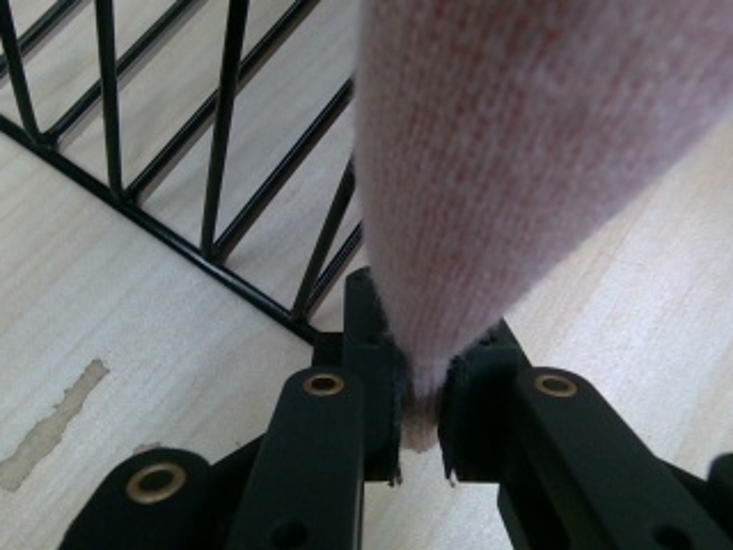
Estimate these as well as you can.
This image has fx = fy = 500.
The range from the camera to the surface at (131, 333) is 141 mm.
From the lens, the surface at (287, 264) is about 148 mm away.
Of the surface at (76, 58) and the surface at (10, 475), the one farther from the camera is the surface at (76, 58).
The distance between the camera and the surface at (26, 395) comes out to 135 mm.
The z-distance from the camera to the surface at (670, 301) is 155 mm.
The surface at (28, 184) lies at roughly 150 mm from the camera.
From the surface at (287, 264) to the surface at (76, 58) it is 103 mm.
